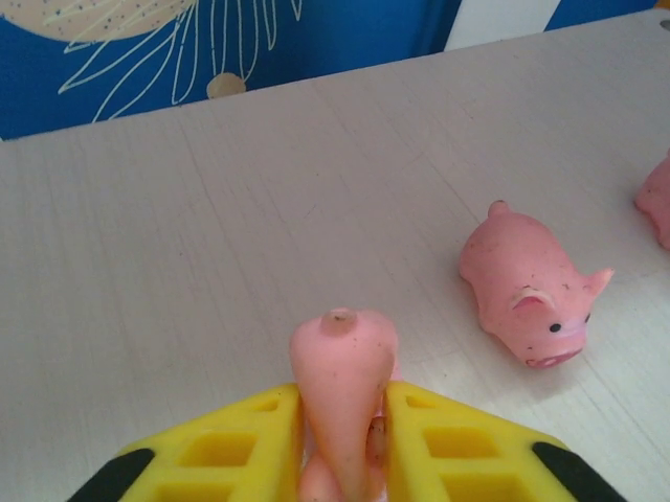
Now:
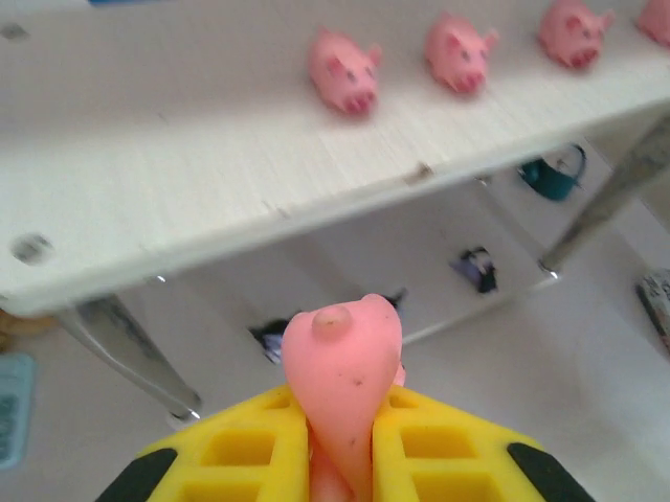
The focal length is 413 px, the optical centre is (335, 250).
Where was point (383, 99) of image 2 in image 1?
hidden
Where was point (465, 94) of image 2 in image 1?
[541, 367]
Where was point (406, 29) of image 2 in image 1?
[422, 199]
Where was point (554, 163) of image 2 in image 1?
hidden
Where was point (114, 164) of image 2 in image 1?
out of view
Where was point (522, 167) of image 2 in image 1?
hidden
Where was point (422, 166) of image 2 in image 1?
out of view
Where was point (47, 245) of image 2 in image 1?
out of view
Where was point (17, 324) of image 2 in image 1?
out of view
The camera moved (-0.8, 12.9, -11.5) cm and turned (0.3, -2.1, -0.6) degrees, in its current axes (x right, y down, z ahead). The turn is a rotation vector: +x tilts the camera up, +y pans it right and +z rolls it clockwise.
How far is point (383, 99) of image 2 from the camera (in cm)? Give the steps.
In image 1: hidden, so can't triangulate
Estimated depth ≈ 23.0 cm
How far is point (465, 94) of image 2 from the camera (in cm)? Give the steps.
In image 1: (541, 367)
Lens distortion: small
Without the rotation = (541, 367) rotated by (-0.3, 2.1, 0.6) degrees = (559, 374)
Shift in y = 374 − 94 = 280 px
Pixels from centre = 374 − 250 = 124 px
Depth = (focal length × move down − pixels from centre × move ahead) / shift = (413 × 12.9 − 124 × (-11.5)) / 280 = (5327.7 − (-1426)) / 280 = 6753.7 / 280 = 24.1 cm
